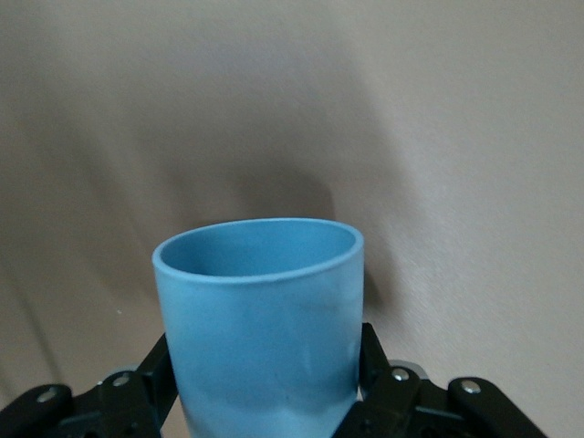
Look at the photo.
**Question:** Estimate how far from the lens the cup at <263, 319> is. Use cm. Roughly is fine. Number only. It may not be in the frame, in which case answer 'n/a'.
**Answer:** 11

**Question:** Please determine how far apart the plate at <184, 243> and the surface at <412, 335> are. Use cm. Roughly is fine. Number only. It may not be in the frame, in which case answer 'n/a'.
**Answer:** n/a

**Question:** Quick one: depth of the surface at <450, 284>? Use cm. Roughly is fine. Number only.
**Answer:** 16

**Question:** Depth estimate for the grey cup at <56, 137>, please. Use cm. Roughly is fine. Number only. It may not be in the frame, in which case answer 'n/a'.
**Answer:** n/a

**Question:** Can you tell how far the surface at <453, 157> is from the camera? Use cm. Roughly is fine. Number only.
**Answer:** 16

